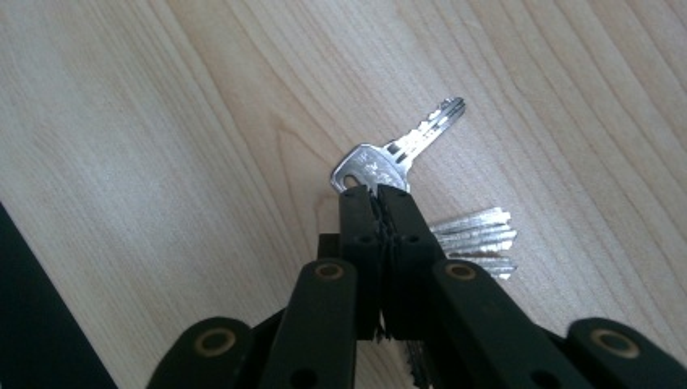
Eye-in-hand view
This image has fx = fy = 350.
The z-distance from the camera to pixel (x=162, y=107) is 124 mm.
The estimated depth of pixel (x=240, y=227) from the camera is 124 mm.
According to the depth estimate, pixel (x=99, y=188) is 126 mm from the camera.
